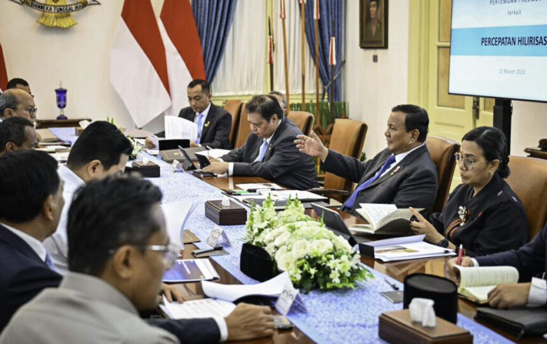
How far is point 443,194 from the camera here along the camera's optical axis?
3338 mm

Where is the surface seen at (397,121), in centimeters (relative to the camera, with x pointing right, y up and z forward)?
(67, 27, 342)

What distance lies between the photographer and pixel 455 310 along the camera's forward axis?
1700mm

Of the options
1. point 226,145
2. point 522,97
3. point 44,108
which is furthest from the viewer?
point 44,108

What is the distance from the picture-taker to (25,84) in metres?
6.62

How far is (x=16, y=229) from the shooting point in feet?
5.72

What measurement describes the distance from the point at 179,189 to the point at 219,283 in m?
1.70

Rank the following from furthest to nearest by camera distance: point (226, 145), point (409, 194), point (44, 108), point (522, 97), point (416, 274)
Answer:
point (44, 108) → point (226, 145) → point (522, 97) → point (409, 194) → point (416, 274)

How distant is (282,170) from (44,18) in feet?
14.5

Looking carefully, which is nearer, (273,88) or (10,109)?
(10,109)

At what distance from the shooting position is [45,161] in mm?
1791

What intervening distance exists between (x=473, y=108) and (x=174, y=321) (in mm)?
4917

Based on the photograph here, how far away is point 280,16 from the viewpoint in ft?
24.1

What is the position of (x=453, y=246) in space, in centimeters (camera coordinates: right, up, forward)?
(71, -29, 253)

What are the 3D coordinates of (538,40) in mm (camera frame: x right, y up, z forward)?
(1791, 890, 4312)

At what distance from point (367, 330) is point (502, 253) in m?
0.78

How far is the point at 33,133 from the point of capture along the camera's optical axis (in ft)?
11.3

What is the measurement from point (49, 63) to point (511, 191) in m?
6.27

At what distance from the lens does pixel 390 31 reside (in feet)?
23.6

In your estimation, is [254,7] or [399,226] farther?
[254,7]

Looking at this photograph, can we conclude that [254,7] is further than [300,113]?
Yes

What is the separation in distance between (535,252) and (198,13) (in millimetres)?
6360

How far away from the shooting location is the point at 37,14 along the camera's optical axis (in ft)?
24.2
